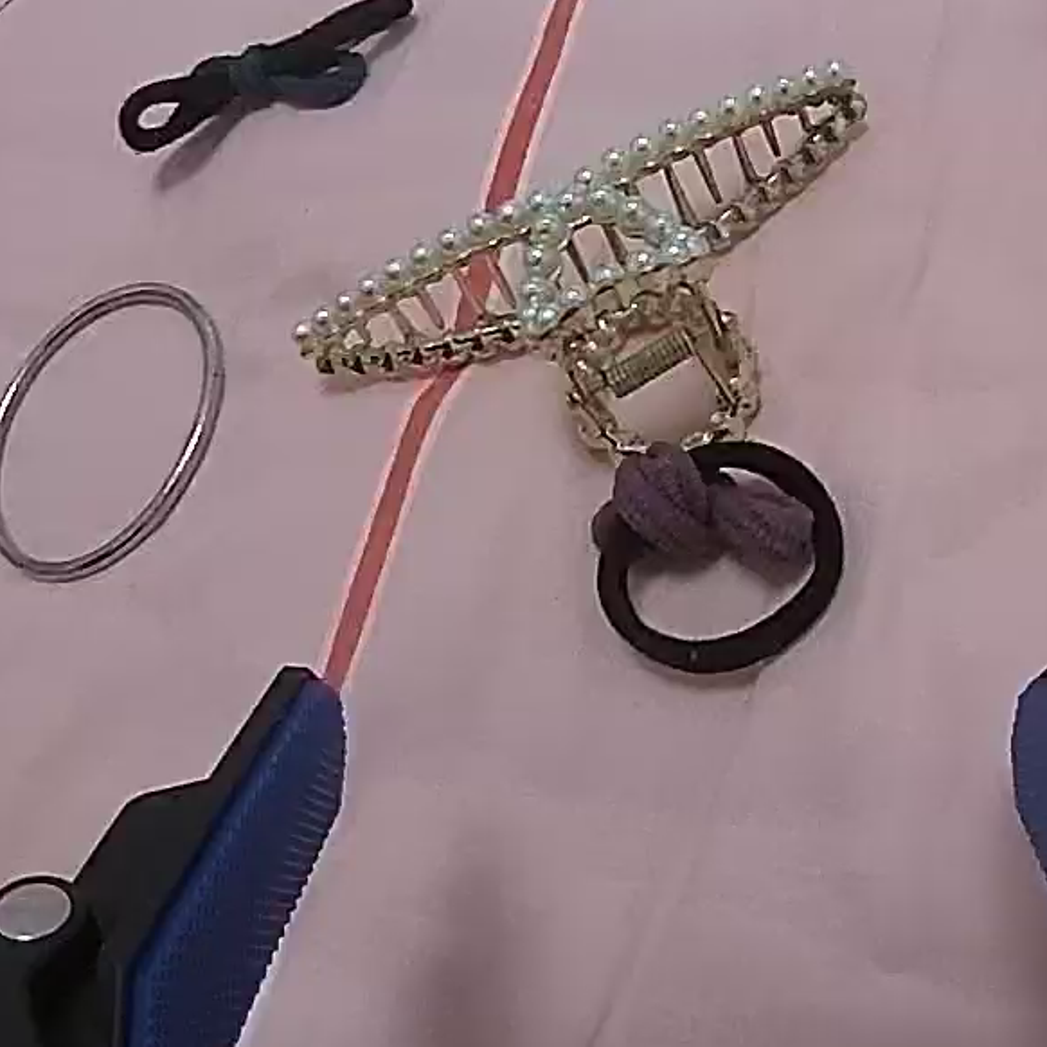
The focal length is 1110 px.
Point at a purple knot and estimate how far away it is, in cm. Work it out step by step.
Location: (688, 511)
Endpoints: (614, 488), (812, 542)
Apparent size = √((812 − 614)² + (542 − 488)²) = 205 px
Physical size ≈ 3.1 cm
Depth = focal length × physical size ÷ apparent size = 1110 × 3.1 ÷ 205 = 16.8 cm
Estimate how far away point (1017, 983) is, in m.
0.13
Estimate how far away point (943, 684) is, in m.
0.15
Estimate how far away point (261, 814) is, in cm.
9.3
